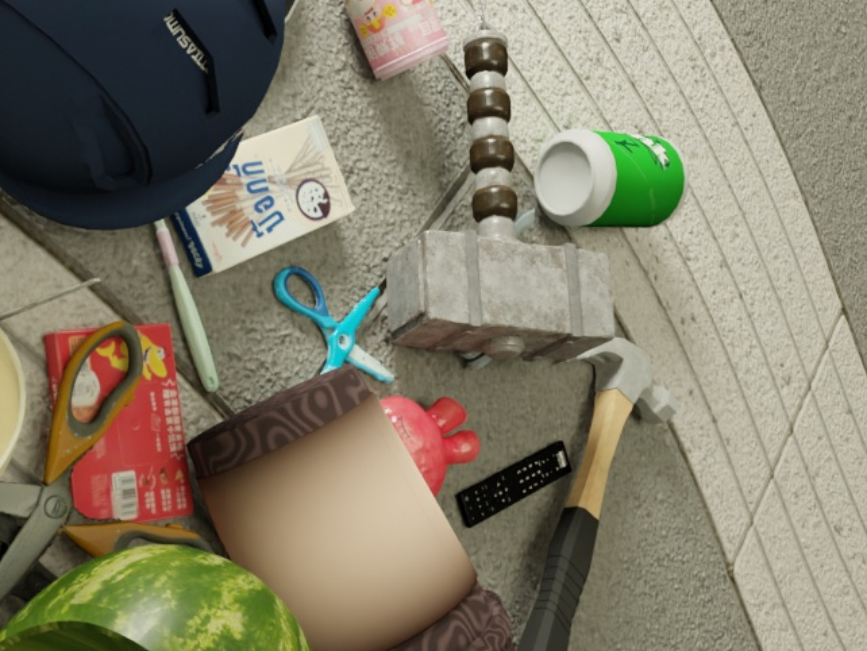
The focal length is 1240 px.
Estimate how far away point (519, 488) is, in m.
1.065
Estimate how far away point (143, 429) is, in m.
0.819
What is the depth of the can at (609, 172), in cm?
114.6
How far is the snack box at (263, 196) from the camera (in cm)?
92.6
